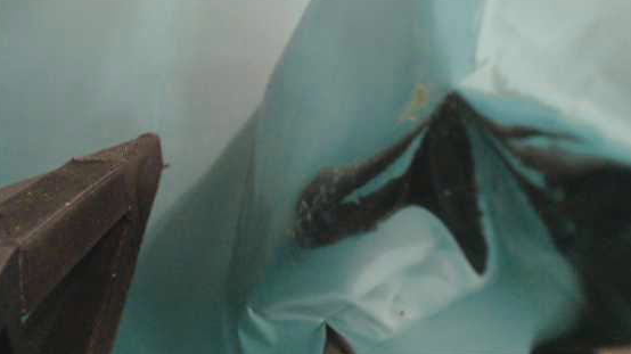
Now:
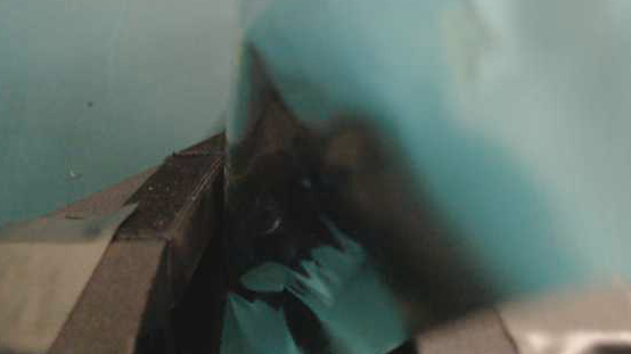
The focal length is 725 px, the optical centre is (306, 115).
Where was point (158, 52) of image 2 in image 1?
[229, 147]
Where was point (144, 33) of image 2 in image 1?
[218, 128]
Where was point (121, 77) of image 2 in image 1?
[193, 165]
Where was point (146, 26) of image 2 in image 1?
[220, 122]
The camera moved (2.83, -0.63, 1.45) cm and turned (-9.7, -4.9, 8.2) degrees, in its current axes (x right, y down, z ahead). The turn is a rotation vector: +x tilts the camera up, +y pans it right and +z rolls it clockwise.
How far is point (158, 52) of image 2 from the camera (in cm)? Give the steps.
Same point in image 1: (229, 147)
Lens distortion: small
Without the rotation = (229, 147) rotated by (9.7, 4.9, -8.2) degrees = (288, 31)
Parallax in x = 288 - 158 = 130 px
Pixels from centre = 288 - 306 = -18 px
Depth = (focal length * move right - pixels from centre * move ahead) / parallax = (725 * 2.83 - (-18) * 1.45) / 130 = (2051.75 - (-26.1)) / 130 = 2077.85 / 130 = 16.0 cm
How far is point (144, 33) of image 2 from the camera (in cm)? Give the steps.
Same point in image 1: (218, 128)
Lens distortion: small
Without the rotation = (218, 128) rotated by (9.7, 4.9, -8.2) degrees = (274, 13)
Parallax in x = 274 - 144 = 130 px
Pixels from centre = 274 - 306 = -32 px
Depth = (focal length * move right - pixels from centre * move ahead) / parallax = (725 * 2.83 - (-32) * 1.45) / 130 = (2051.75 - (-46.4)) / 130 = 2098.15 / 130 = 16.1 cm
